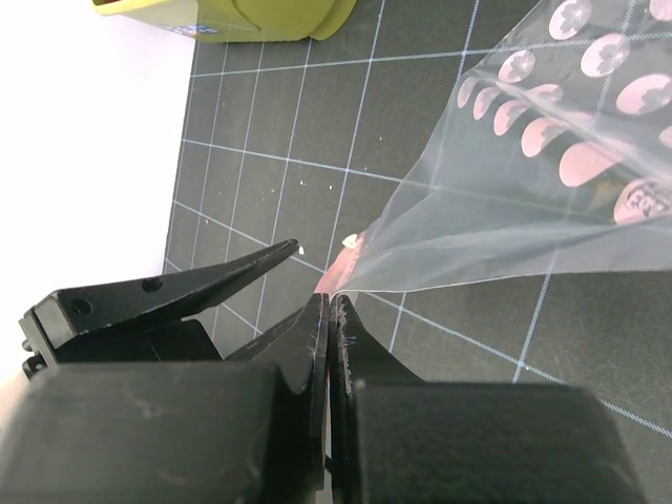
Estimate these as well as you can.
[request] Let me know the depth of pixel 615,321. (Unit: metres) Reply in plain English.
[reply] In camera coordinates, pixel 615,321 has a depth of 0.245 m.
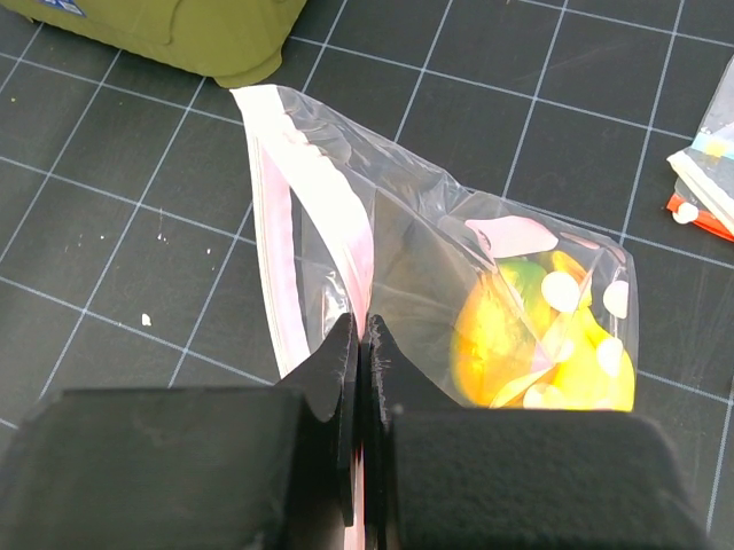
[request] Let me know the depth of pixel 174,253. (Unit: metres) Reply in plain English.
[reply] In camera coordinates, pixel 174,253 has a depth of 0.403 m.
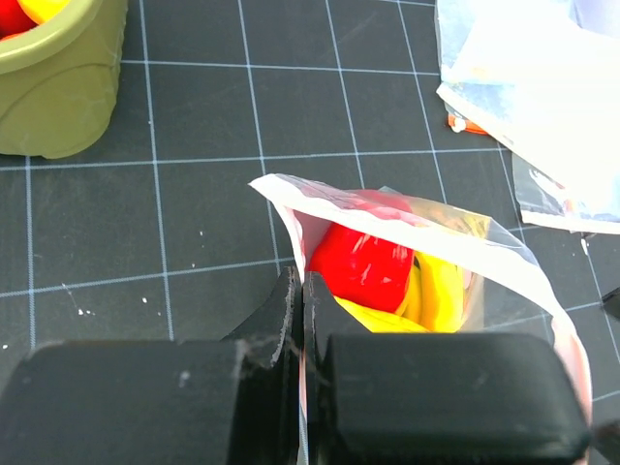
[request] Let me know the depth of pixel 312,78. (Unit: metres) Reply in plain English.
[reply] In camera coordinates, pixel 312,78 has a depth of 0.433 m.
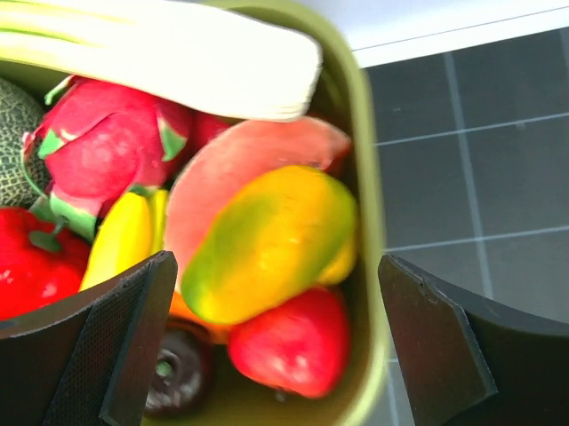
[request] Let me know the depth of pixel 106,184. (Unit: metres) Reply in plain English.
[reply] In camera coordinates, pixel 106,184 has a depth of 0.220 m.
